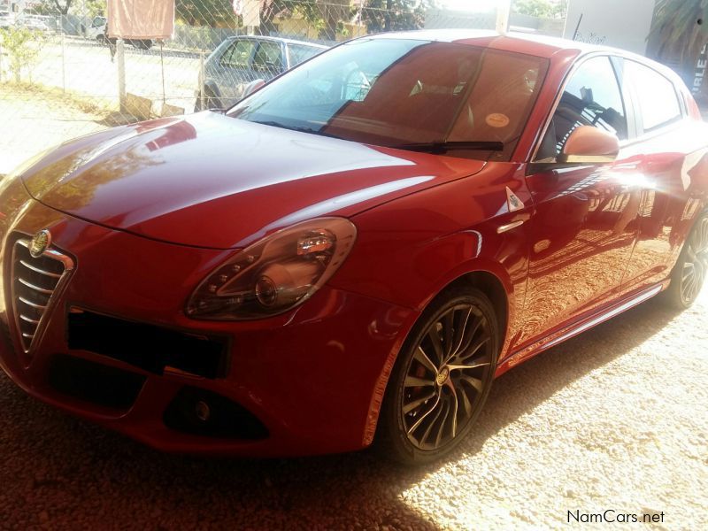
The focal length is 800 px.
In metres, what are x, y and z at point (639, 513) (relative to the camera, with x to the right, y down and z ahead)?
(1.00, 0.87, 2.80)

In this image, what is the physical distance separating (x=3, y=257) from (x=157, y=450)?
2.63 feet

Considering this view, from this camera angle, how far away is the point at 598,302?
3824mm

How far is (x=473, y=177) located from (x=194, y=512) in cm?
148

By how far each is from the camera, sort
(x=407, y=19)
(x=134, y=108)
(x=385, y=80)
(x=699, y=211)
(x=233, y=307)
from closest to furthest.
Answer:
(x=233, y=307), (x=385, y=80), (x=699, y=211), (x=134, y=108), (x=407, y=19)

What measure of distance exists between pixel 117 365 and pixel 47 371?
0.94 ft

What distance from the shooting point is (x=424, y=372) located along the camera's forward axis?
106 inches

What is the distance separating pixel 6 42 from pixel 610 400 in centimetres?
1243

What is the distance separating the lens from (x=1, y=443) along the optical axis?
270cm

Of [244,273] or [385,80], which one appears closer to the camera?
[244,273]

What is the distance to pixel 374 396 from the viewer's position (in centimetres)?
245

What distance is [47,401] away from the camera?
2.41 metres

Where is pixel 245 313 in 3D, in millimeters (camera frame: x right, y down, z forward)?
(-298, 132, 2201)

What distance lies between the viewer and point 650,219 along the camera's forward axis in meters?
3.97

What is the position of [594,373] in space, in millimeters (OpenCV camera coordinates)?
(1202, 538, 4012)

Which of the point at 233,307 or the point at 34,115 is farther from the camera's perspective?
the point at 34,115

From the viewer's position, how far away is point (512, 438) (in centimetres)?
322

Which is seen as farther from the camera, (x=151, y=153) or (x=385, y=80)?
(x=385, y=80)

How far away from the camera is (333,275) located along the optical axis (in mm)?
2283

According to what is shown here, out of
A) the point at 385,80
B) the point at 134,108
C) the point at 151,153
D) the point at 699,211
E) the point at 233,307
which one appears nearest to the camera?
the point at 233,307

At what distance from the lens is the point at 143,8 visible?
340 inches

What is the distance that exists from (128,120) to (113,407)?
8826 mm

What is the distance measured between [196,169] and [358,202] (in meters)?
0.62
